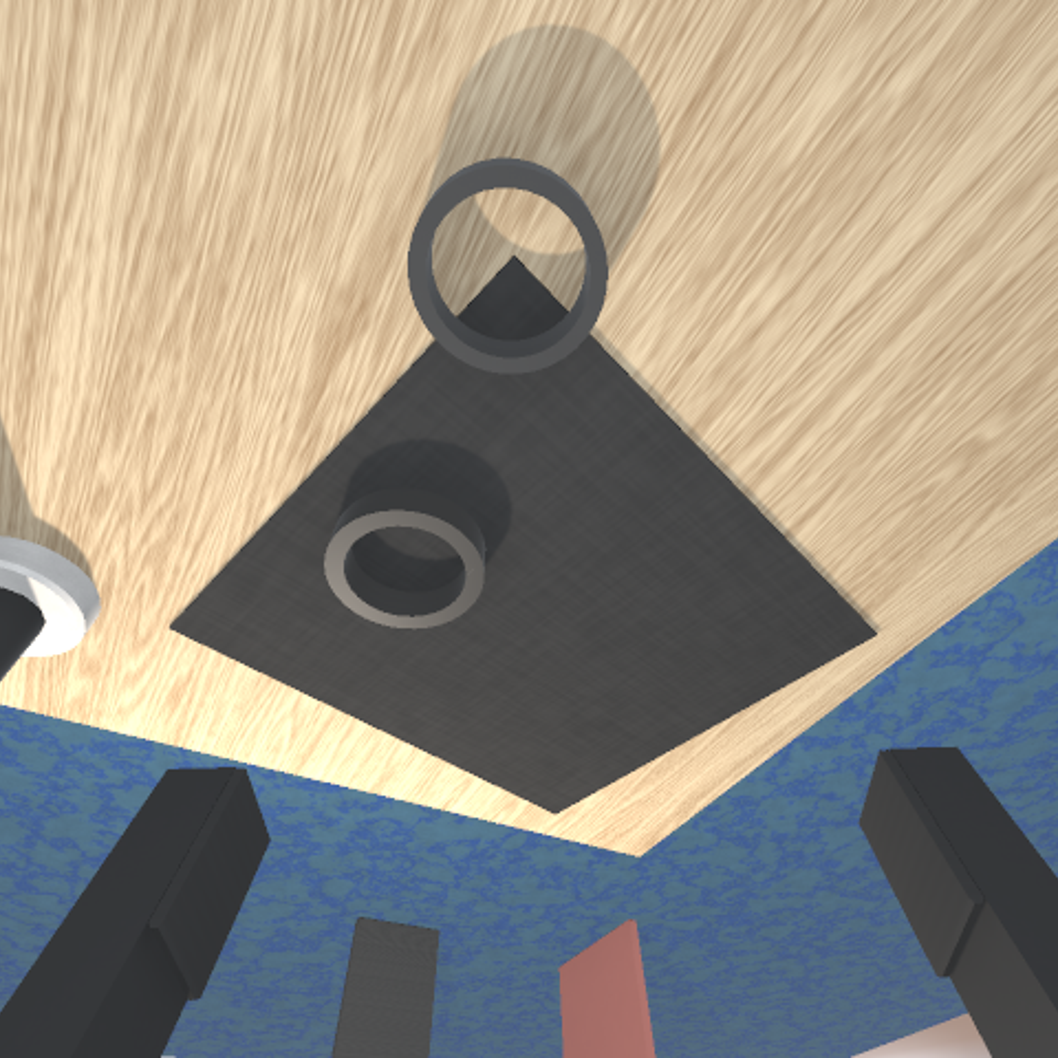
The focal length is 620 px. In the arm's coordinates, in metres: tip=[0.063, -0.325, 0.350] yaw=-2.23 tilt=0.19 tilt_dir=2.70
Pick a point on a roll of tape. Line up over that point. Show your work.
Roll of tape: at (483, 344)
Spot straight below the gripper: (529, 289)
Error right in the picture ~ -0.025 m
Error up in the picture ~ -0.023 m
Picture right, in the arm's axes = (cos(yaw), sin(yaw)) = (cos(-2.23), sin(-2.23)) = (-0.612, -0.790)
Picture up, in the arm's axes = (-sin(yaw), cos(yaw)) = (0.790, -0.612)
Move = error right * picture right + error up * picture up = -0.025 * (-0.612, -0.790) + (-0.023) * (0.790, -0.612) = (-0.003, 0.034) m
New position = tip + move = (0.063, -0.325) + (-0.003, 0.034) = (0.060, -0.291) m
Length of the move = sqrt((-0.003)**2 + 0.034**2) = 0.034 m
Lined up before moving (within 0.02 m)? 0.034 >= 0.02, so no
